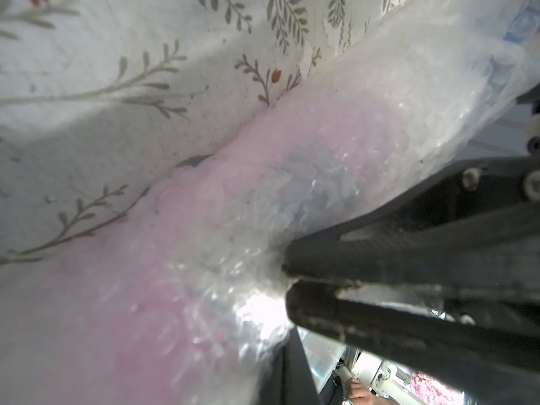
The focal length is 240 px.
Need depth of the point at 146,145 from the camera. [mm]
85
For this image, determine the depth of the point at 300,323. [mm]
65
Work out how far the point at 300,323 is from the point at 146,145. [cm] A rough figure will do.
7
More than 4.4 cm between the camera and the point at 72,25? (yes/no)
Yes
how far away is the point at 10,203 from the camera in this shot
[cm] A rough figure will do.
7
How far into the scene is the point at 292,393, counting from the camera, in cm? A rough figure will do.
6
